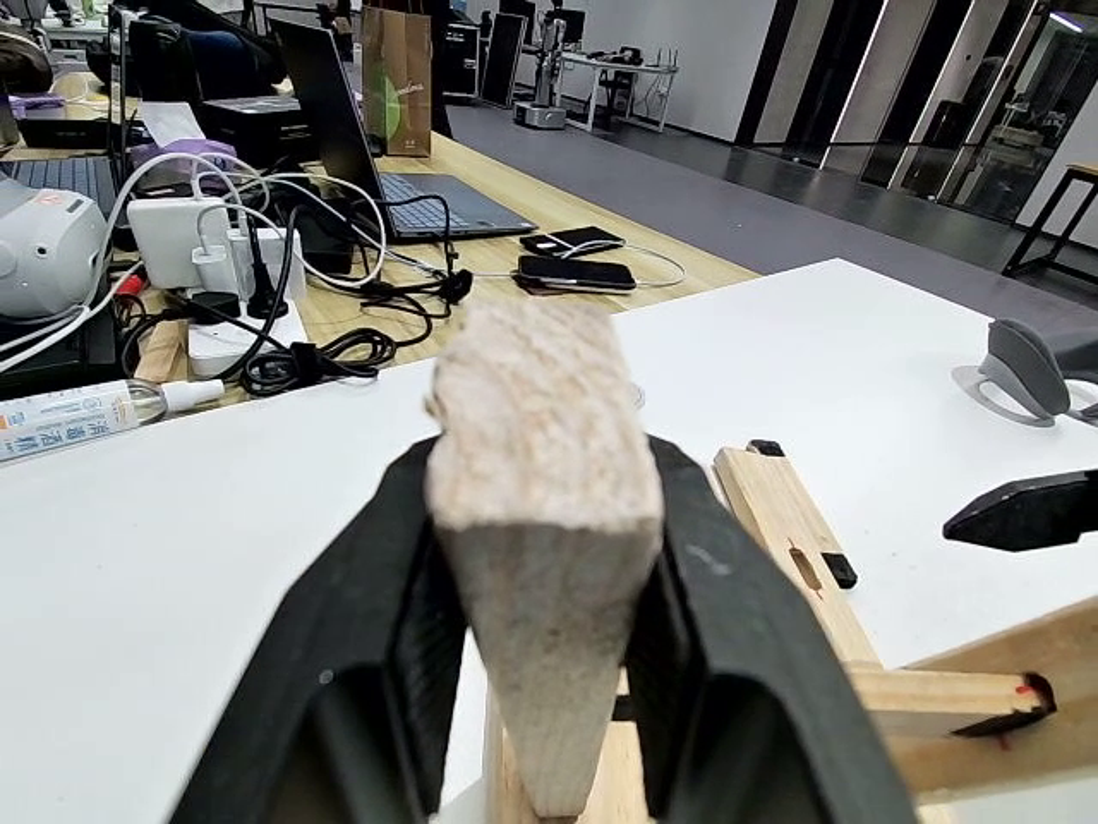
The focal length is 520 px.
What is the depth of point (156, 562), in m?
0.287
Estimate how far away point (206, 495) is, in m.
0.328
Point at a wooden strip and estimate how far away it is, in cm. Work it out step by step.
Pixel: (542, 479)
Edge pixels: (457, 579), (661, 519)
Size in the image = √((661 − 457)² + (579 − 519)²) = 213 px
Actual size ≈ 2.6 cm
Distance = focal length × actual size / size in the image = 520 × 2.6 / 213 = 6.3 cm
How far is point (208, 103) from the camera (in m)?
0.901
